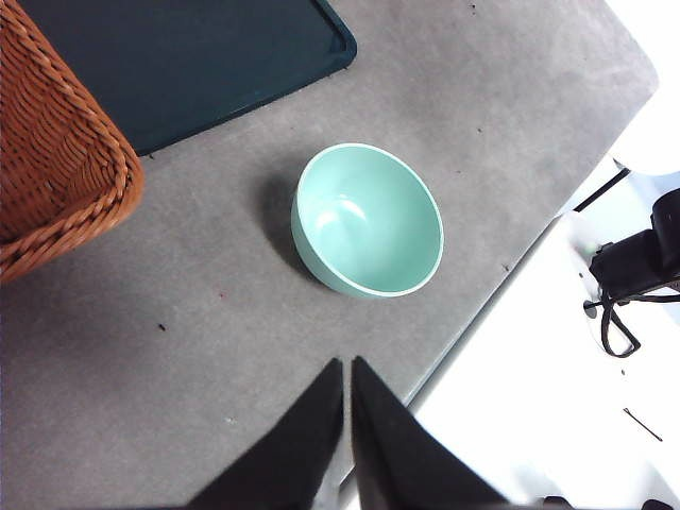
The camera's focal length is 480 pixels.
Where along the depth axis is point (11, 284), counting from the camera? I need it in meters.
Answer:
0.275 m
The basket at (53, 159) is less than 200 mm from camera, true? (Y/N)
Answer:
N
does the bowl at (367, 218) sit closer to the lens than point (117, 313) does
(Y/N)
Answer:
N
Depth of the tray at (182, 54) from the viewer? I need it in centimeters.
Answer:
38.0 cm
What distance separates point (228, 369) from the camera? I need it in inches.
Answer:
12.4 in
